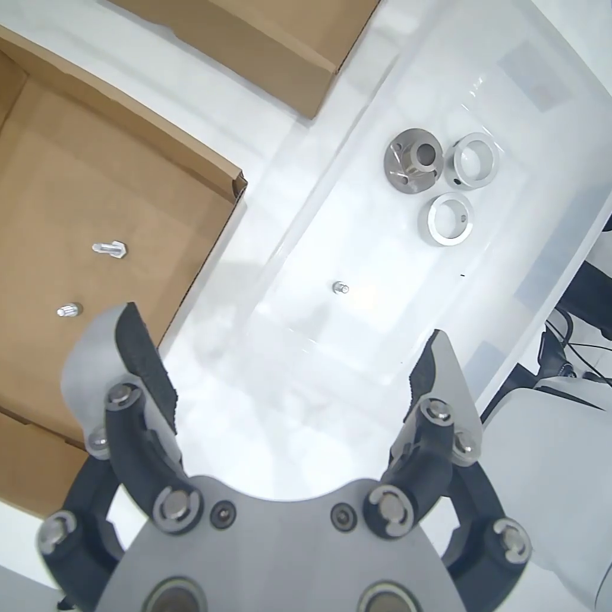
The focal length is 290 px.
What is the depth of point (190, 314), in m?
0.27
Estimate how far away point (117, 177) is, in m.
0.24
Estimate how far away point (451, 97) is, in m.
0.25
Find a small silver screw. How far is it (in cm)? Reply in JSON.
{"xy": [116, 249], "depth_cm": 24.1}
